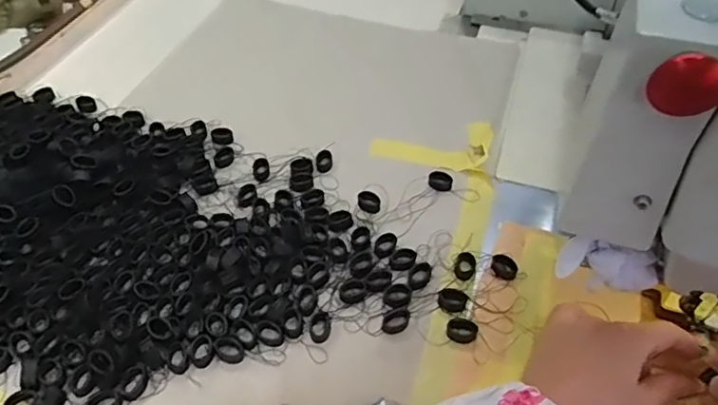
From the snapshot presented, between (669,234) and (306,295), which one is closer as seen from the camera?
(669,234)

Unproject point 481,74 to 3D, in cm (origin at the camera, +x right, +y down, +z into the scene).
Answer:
(12.8, -13.4, 60.6)

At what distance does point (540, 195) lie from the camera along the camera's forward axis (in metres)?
0.484

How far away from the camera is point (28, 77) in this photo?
0.589m

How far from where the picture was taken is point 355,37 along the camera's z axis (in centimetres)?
68.0

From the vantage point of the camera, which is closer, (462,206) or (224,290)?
(224,290)

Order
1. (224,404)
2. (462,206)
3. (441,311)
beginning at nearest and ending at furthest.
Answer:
(224,404), (441,311), (462,206)

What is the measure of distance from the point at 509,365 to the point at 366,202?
0.173 metres

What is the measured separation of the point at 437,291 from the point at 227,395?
0.165 metres

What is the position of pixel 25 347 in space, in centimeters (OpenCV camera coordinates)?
(-22.8, 9.9, 39.5)

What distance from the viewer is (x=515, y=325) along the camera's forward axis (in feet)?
1.355

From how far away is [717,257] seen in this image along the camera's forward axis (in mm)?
286

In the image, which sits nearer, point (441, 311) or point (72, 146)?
point (441, 311)

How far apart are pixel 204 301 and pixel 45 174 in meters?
0.181

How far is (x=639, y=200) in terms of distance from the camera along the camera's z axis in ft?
0.941

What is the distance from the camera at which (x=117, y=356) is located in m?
0.386

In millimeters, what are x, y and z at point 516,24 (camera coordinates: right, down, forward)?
(186, -211, 686)

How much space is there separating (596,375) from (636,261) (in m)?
0.073

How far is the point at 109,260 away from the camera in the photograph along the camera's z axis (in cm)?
44.4

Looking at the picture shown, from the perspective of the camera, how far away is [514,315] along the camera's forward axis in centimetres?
41.8

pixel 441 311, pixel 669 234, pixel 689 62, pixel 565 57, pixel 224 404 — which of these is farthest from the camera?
pixel 565 57

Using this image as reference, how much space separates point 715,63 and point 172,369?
0.353 m

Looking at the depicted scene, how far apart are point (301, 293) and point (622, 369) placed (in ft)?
0.720
